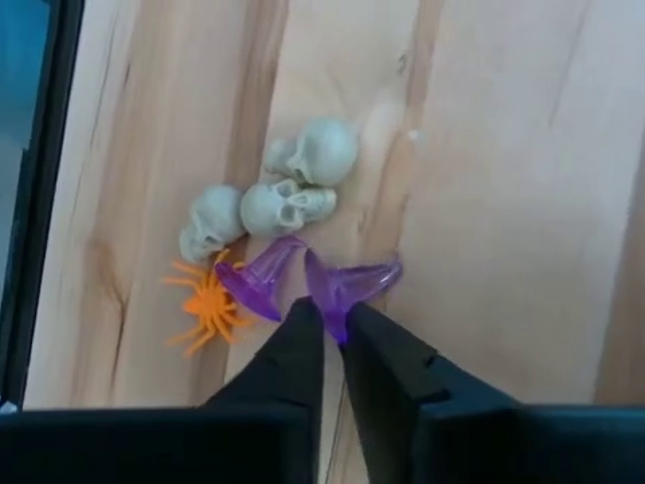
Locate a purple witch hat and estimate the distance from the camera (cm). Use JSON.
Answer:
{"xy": [352, 284], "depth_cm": 9.6}

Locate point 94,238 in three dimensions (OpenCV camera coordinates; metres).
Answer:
(-0.069, -0.001, 0.128)

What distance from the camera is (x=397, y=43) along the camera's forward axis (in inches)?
3.70

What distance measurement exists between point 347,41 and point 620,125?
5.7 cm

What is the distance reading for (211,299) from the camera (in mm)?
110

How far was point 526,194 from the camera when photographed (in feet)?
0.274

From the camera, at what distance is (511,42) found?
0.288ft

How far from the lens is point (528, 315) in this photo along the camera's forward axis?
0.278 ft

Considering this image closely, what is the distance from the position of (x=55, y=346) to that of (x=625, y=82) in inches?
6.42

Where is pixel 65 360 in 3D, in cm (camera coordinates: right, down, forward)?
(-8.2, 3.8, 13.3)

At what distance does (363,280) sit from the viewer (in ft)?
0.313

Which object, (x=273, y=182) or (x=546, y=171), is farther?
(x=273, y=182)

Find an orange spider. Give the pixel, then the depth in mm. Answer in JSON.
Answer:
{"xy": [208, 308], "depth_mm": 110}

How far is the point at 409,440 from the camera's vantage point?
0.066 m

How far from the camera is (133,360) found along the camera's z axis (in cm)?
12.2

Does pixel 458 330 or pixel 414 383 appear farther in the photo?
pixel 458 330

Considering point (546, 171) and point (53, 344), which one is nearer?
point (546, 171)

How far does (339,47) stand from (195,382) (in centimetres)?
9.1

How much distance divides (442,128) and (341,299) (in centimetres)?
4.2
